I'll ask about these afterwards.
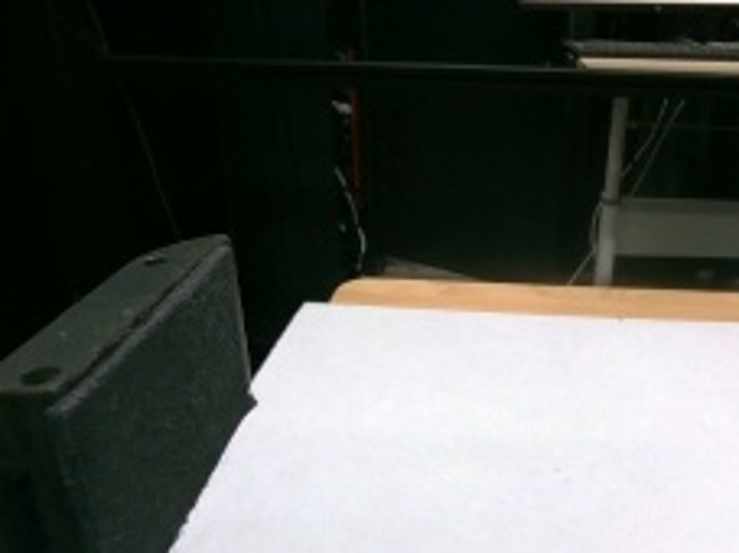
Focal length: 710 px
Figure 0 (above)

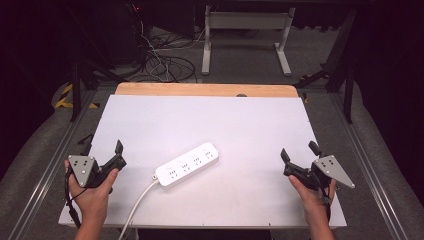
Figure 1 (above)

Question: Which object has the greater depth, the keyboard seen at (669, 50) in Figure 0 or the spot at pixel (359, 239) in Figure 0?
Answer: spot at pixel (359, 239) in Figure 0

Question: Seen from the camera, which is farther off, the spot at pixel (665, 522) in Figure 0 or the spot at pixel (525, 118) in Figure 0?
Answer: spot at pixel (525, 118) in Figure 0

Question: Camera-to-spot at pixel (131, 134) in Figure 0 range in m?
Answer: 1.40

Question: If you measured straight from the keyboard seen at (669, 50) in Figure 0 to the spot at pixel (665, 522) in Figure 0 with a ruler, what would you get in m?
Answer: 1.41

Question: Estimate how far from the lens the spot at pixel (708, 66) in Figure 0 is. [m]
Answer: 1.36

